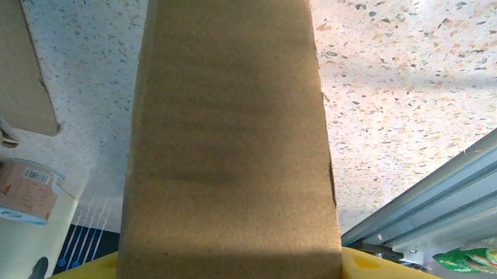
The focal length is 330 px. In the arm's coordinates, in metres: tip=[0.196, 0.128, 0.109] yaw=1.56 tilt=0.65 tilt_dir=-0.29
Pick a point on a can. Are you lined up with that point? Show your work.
Can: pixel (25, 189)
Going straight down, the gripper lands at: (286, 14)
Offset right in the image ≈ -0.271 m
Offset up in the image ≈ -0.269 m
Image right, in the arm's axes = (cos(yaw), sin(yaw)) = (cos(1.56), sin(1.56)) = (0.011, 1.000)
Image up, in the arm's axes = (-sin(yaw), cos(yaw)) = (-1.000, 0.011)
Move = offset right · image right + offset up · image up = -0.271 · (0.011, 1.000) + (-0.269) · (-1.000, 0.011) = (0.266, -0.274) m
New position = tip + move = (0.196, 0.128) + (0.266, -0.274) = (0.462, -0.146) m
Distance to move = √(0.266² + (-0.274)²) = 0.382 m
Lined up (within 0.02 m)? 0.382 ≥ 0.02, so no
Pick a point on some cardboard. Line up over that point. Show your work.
Cardboard: pixel (230, 252)
Going straight down, the gripper lands at: (286, 14)
Offset right in the image ≈ -0.001 m
Offset up in the image ≈ 0.027 m (measured in the arm's xy plane; from this camera angle, the point appears below the landing spot)
Image right, in the arm's axes = (cos(yaw), sin(yaw)) = (cos(1.56), sin(1.56)) = (0.011, 1.000)
Image up, in the arm's axes = (-sin(yaw), cos(yaw)) = (-1.000, 0.011)
Move = offset right · image right + offset up · image up = -0.001 · (0.011, 1.000) + 0.027 · (-1.000, 0.011) = (-0.027, -0.001) m
New position = tip + move = (0.196, 0.128) + (-0.027, -0.001) = (0.169, 0.127) m
Distance to move = √((-0.027)² + (-0.001)²) = 0.027 m
Lined up before the move (within 0.02 m)? 0.027 ≥ 0.02, so no
